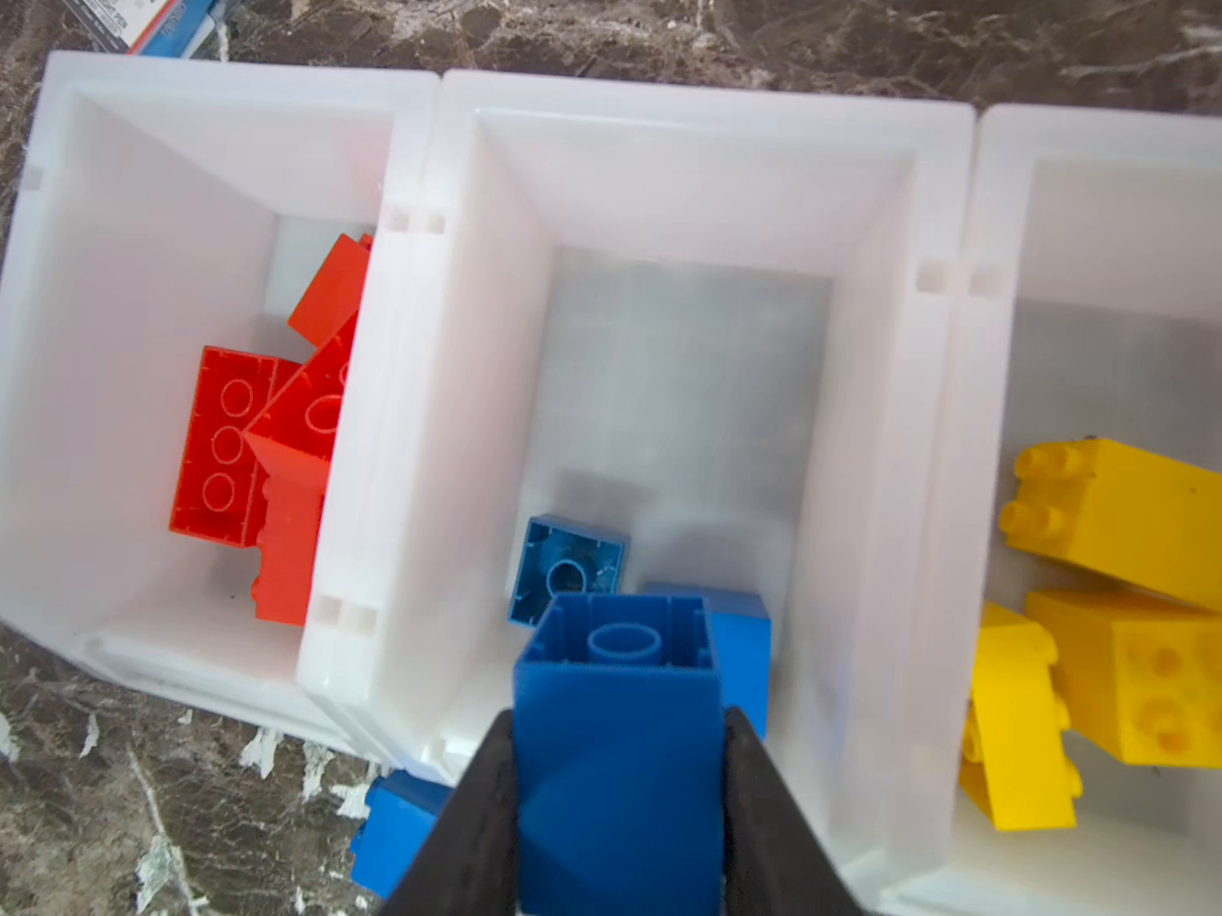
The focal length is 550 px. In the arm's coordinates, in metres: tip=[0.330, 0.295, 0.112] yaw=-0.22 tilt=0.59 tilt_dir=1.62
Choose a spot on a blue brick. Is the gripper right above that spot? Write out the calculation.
Blue brick: pixel (617, 767)
Going straight down, the gripper lands at: (611, 740)
Offset right in the picture ≈ 0.003 m
Offset up in the picture ≈ 0.004 m
Picture right, in the arm's axes = (cos(yaw), sin(yaw)) = (cos(-0.22), sin(-0.22)) = (0.976, -0.218)
Picture up, in the arm's axes = (-sin(yaw), cos(yaw)) = (0.218, 0.976)
Move = offset right × picture right + offset up × picture up = 0.003 × (0.976, -0.218) + 0.004 × (0.218, 0.976) = (0.004, 0.003) m
Goal = tip + move = (0.330, 0.295) + (0.004, 0.003) = (0.334, 0.298) m
Length of the move = √(0.004² + 0.003²) = 0.005 m
Lined up (within 0.02 m)? 0.005 < 0.02, so yes
